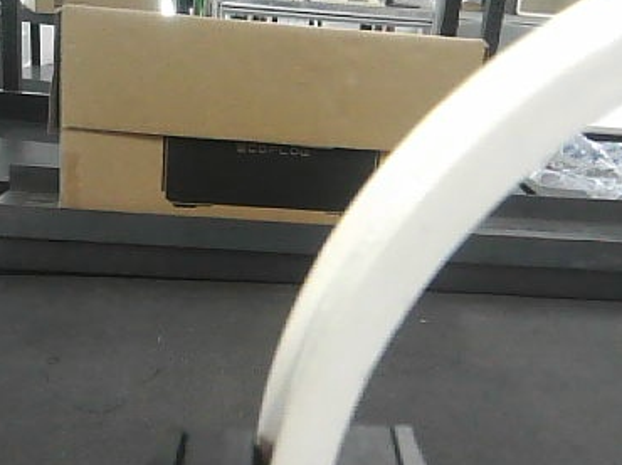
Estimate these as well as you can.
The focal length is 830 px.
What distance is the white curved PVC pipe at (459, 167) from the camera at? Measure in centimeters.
8.4 centimeters
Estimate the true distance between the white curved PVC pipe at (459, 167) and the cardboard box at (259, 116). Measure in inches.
32.6 inches
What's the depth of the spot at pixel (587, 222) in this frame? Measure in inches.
48.3 inches
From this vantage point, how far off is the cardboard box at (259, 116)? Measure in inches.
35.4 inches
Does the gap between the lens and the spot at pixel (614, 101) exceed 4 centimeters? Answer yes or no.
yes
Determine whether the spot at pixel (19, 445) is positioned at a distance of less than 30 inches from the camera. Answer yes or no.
yes
